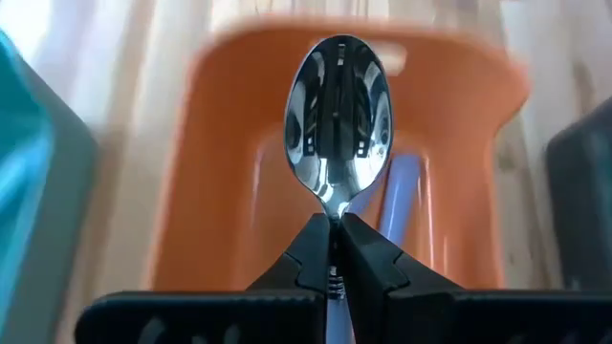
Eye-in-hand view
Estimate how far from the lens the point at column 562, row 191 is. Measure in cm. Return JSON.
Answer:
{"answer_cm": 19.1}
depth of the point at column 32, row 127 relative to the point at column 72, row 144, how much more
Measure in cm. Return JSON.
Answer:
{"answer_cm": 3.4}
Which of these two is further from the camera: the point at column 209, row 113, the point at column 517, row 268? Return JSON.
Answer:
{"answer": "point at column 517, row 268"}
Is the point at column 183, row 203 nearer than 5 cm to the camera or not? Return JSON.
Answer:
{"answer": false}
How far does the point at column 375, row 186 lie from the point of view of this shot, in cm? Return JSON.
Answer:
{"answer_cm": 19.1}
Estimate how far the point at column 183, row 203 lies from the point at column 517, row 268 in the physical scene. Measure in cm. Return JSON.
Answer:
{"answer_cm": 19.3}
